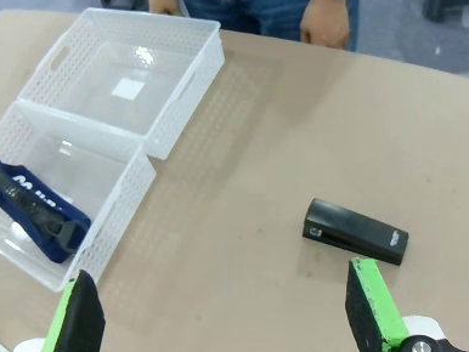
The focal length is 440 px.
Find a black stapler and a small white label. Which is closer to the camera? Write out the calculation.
Black stapler: pixel (332, 223), depth ~ 45.8 cm
Small white label: pixel (126, 89), depth ~ 68.2 cm
Comparison: 45.8 < 68.2
Answer: black stapler
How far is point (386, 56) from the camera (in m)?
1.765
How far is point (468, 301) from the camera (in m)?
0.433
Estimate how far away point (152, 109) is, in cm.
64.8
